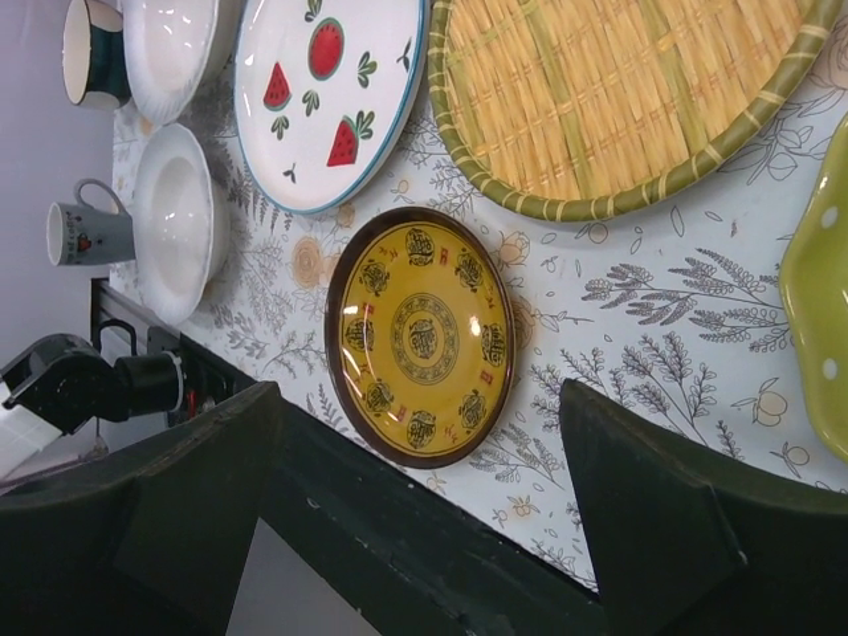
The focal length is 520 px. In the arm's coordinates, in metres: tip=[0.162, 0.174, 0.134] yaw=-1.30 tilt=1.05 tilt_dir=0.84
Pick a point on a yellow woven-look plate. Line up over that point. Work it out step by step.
Yellow woven-look plate: pixel (581, 109)
Going straight down, the gripper lands at: (607, 354)
Error right in the image ≈ -0.008 m
Error up in the image ≈ 0.110 m
Image right, in the arm's axes = (cos(yaw), sin(yaw)) = (cos(-1.30), sin(-1.30)) = (0.267, -0.964)
Image up, in the arm's axes = (-sin(yaw), cos(yaw)) = (0.964, 0.267)
Move = error right · image right + error up · image up = -0.008 · (0.267, -0.964) + 0.110 · (0.964, 0.267) = (0.104, 0.037) m
Goal = tip + move = (0.162, 0.174) + (0.104, 0.037) = (0.266, 0.211) m
Length of the move = √(0.104² + 0.037²) = 0.110 m
Lined up before the move (within 0.02 m)? 0.110 ≥ 0.02, so no
